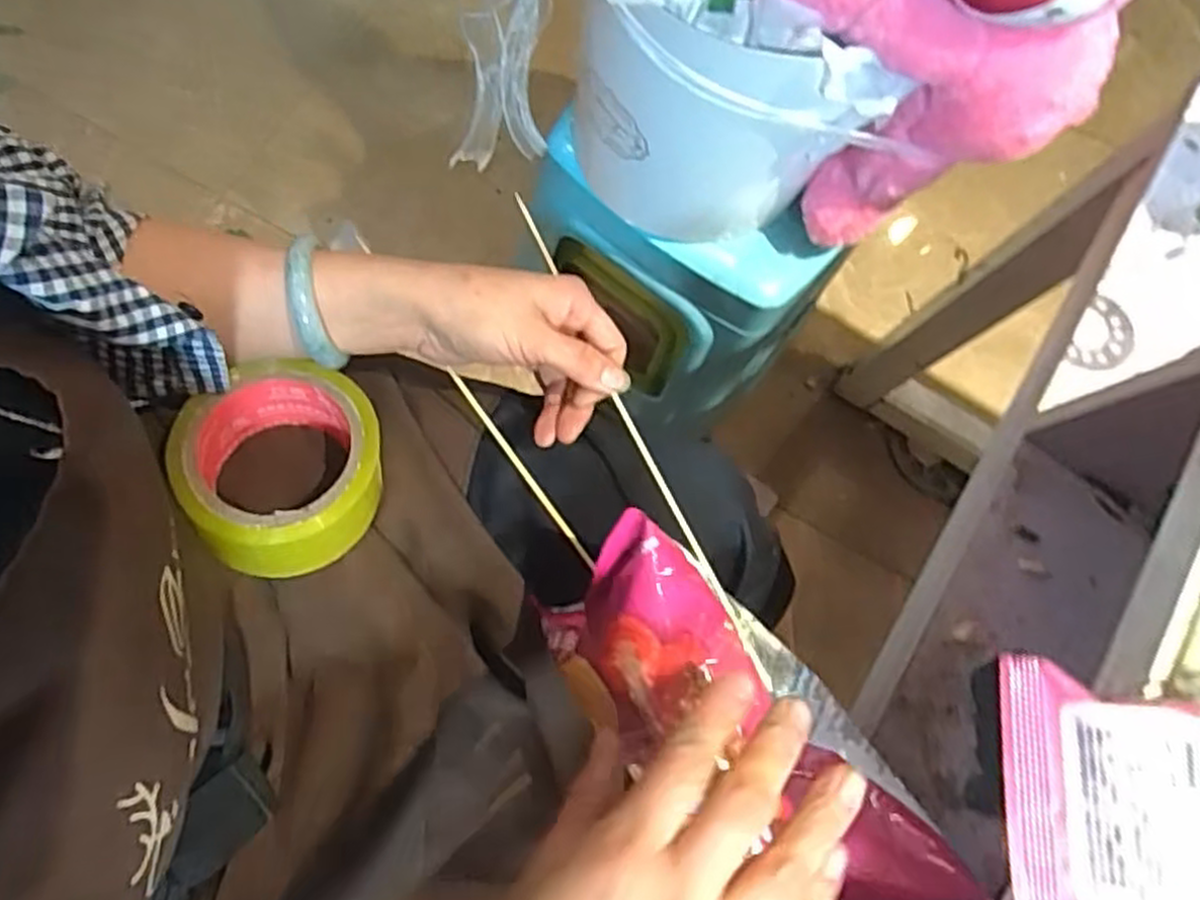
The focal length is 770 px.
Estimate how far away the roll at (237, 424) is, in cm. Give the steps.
Edges: (165, 468), (382, 468)
Actual size ≈ 11.4 cm
Size in pixels = 382 - 165 = 217 px
Distance = focal length × actual size / size in pixels = 770 × 11.4 / 217 = 40.5 cm
